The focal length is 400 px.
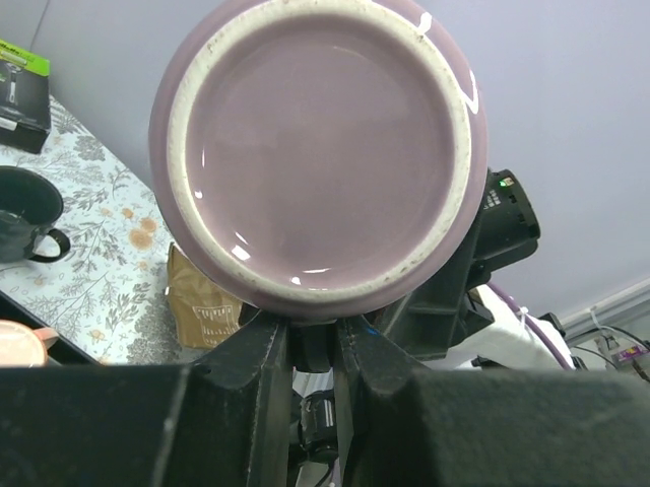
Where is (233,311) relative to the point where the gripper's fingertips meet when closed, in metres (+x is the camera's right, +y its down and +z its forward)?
(-0.130, 0.084, 0.477)

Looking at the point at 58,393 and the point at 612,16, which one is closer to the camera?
the point at 58,393

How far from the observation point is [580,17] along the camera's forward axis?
51.7 centimetres

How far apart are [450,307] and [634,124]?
0.559m

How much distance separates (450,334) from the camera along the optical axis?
21.1 cm

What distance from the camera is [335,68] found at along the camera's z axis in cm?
9.0

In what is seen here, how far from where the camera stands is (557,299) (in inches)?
28.02

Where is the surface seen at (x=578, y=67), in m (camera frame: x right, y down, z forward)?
(0.361, -0.248, 0.543)

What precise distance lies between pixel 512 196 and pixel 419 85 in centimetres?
21.2

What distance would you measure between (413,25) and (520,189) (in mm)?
220

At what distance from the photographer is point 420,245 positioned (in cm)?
9.7

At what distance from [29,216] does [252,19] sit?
559 millimetres

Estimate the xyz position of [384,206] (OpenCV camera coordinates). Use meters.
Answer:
(0.017, -0.010, 0.098)

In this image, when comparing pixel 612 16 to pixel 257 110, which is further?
pixel 612 16

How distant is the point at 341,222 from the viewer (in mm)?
98

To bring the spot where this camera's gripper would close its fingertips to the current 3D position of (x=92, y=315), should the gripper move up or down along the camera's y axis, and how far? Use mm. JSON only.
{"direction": "down", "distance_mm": 74}

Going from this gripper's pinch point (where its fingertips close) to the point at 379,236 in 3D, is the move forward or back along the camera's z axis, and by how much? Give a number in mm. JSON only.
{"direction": "back", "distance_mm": 49}

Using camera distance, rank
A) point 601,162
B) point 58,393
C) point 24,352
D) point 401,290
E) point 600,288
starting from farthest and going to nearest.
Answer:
point 600,288 > point 601,162 > point 24,352 > point 401,290 > point 58,393

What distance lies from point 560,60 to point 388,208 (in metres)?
0.601

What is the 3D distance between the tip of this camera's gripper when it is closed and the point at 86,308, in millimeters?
496

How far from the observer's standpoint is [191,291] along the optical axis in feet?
1.989

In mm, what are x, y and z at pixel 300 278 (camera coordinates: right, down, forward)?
(-4, 8, 100)

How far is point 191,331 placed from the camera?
1.800 ft

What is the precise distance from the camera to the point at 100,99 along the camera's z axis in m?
0.732

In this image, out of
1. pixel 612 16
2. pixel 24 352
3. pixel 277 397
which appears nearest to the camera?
pixel 277 397

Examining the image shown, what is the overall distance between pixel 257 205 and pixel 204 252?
0.017 meters

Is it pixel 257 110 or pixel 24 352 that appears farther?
pixel 24 352
